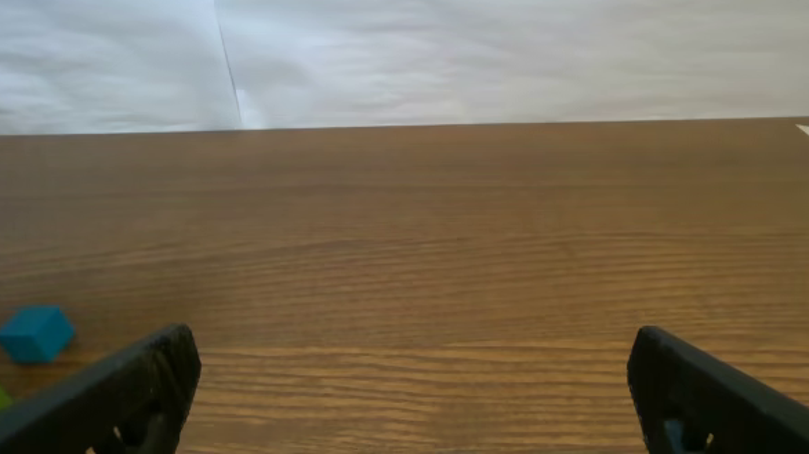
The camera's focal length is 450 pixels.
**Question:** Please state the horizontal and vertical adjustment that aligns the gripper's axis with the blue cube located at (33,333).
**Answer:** The gripper should go 25.2 centimeters to the left and 13.8 centimeters down.

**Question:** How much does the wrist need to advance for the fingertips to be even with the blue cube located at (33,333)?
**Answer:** 14.5 centimeters.

